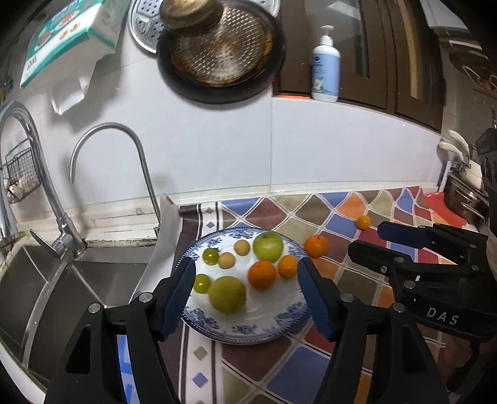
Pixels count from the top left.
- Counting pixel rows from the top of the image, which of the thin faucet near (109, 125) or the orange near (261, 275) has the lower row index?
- the thin faucet
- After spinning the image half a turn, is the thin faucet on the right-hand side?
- yes
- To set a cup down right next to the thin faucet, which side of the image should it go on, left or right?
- left
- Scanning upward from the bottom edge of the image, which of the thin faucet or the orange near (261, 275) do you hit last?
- the thin faucet
